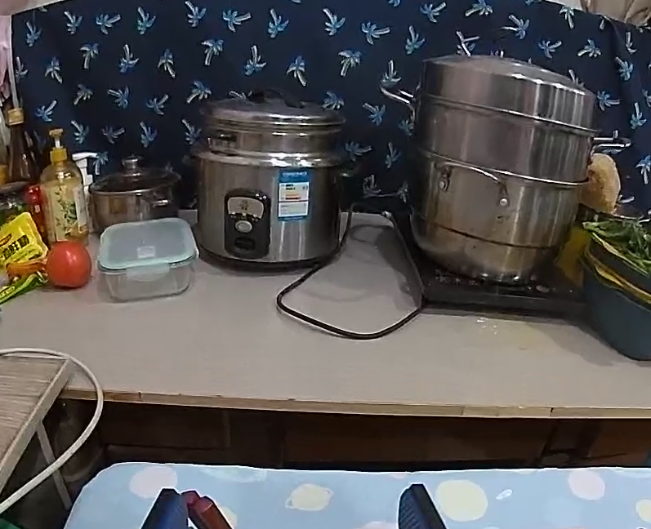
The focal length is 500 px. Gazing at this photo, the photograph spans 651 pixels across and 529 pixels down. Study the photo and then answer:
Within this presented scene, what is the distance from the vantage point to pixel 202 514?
15.5 cm

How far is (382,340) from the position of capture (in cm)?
64.2

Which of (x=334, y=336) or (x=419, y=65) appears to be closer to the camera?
(x=334, y=336)

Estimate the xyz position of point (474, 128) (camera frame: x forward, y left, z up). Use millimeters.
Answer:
(661, -205, 194)

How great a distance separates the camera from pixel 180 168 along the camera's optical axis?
105.2 centimetres

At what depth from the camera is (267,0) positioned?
88.5cm

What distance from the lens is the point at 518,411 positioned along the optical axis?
0.53m

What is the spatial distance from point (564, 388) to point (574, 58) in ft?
2.44

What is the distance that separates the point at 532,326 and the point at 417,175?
0.29m

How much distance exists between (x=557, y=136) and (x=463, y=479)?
18.64 inches

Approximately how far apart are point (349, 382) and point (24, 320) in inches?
18.68

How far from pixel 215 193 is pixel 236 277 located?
0.14 metres

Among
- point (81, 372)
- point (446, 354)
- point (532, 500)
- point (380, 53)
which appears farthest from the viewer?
point (380, 53)

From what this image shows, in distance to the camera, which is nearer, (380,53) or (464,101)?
(464,101)

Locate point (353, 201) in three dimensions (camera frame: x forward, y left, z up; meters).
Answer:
(1.107, -0.062, 0.141)

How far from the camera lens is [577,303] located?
28.65 inches

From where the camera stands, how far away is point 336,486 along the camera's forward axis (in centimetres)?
44.6

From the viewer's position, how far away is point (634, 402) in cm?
55.4

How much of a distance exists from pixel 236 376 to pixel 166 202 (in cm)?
49.4

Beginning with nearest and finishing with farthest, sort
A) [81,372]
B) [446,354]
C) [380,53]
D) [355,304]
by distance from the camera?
[81,372] < [446,354] < [355,304] < [380,53]

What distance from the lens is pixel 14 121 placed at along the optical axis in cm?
79.5

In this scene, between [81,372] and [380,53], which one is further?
[380,53]

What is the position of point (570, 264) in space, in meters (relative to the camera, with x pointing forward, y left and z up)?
(0.795, -0.420, 0.015)
